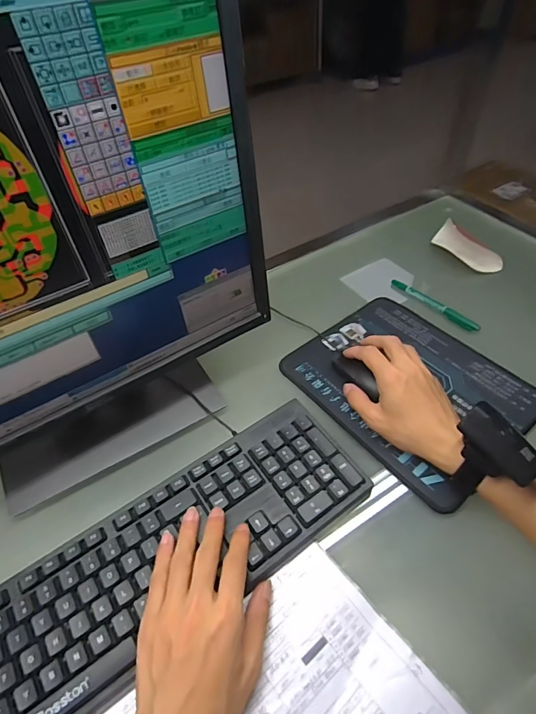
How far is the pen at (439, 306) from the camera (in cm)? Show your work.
Edges: (391, 280), (478, 331)
Physical size across the line of sight ≈ 14.1 cm
Size in the image = √((478 − 391)² + (331 − 280)²) = 101 px
Focal length ≈ 420 px
Distance from the camera = focal length × physical size ÷ size in the image = 420 × 14.1 ÷ 101 = 58.6 cm
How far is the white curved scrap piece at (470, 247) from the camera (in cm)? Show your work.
Edges: (440, 228), (497, 272)
Physical size across the line of sight ≈ 11.2 cm
Size in the image = √((497 − 440)² + (272 − 228)²) = 72 px
Distance from the camera = focal length × physical size ÷ size in the image = 420 × 11.2 ÷ 72 = 65.3 cm
